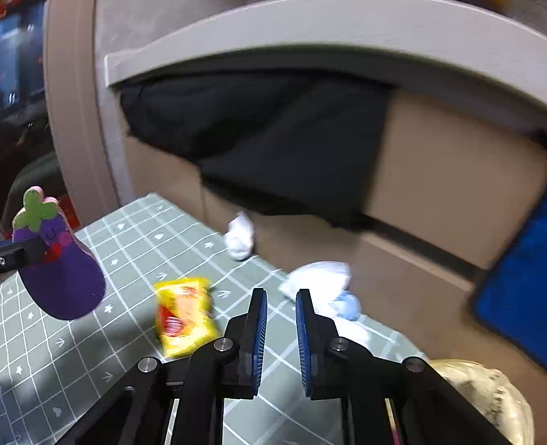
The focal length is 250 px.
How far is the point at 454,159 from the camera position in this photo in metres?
0.157

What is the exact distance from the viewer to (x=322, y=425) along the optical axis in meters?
0.178

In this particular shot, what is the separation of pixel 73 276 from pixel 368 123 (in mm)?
262

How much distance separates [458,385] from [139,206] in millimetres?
642

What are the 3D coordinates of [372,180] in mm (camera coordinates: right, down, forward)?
(92, -40, 218)

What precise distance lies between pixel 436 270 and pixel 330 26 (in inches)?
9.62

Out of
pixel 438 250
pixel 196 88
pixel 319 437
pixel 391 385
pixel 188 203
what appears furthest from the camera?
pixel 188 203

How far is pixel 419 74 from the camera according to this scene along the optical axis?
147mm

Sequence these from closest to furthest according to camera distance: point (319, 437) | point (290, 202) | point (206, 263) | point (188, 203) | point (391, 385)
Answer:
1. point (391, 385)
2. point (319, 437)
3. point (290, 202)
4. point (206, 263)
5. point (188, 203)

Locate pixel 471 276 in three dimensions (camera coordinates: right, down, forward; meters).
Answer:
(0.194, 0.051, 0.183)

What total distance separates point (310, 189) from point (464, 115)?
0.155m

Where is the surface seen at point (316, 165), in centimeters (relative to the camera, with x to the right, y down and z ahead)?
(3.9, -5.2, 22.1)

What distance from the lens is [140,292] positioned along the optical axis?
0.311m

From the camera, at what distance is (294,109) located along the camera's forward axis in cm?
22.8

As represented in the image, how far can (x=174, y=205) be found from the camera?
0.509 metres

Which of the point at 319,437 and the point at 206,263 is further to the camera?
the point at 206,263

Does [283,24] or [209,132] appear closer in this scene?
[283,24]

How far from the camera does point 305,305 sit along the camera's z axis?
0.345ft

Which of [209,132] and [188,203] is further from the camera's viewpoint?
[188,203]

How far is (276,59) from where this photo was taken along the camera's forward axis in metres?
0.227

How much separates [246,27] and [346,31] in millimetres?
113

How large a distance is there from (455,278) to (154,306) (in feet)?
1.180

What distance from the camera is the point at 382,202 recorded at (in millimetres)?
220
